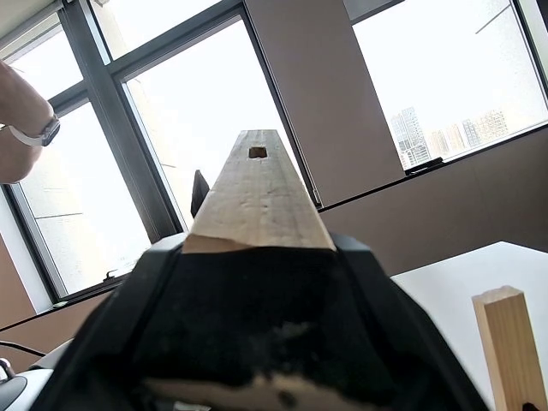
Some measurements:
0.8 m — is the spot at pixel (406, 120) closer than that to the camera? (Y/N)
N.
Is the spot at pixel (509, 396) in front of the spot at pixel (469, 149), as seen from the camera? (Y/N)
Y.
How far from the camera would you say the spot at pixel (434, 241) is, in m?
1.36
What is the Euclidean distance between the spot at pixel (248, 143) and the spot at pixel (434, 241), in m?
1.49
Next, the distance between the spot at pixel (469, 149) and the spot at pixel (32, 107). Measure in m.
1.85
Tell me how far into the scene the spot at pixel (32, 107) sits, measured from the camera. Measure in m.
0.40
How far does the camera sit from the spot at pixel (248, 143), in m?
0.17
depth from camera for the spot at pixel (153, 19)
Measure in m.
1.68
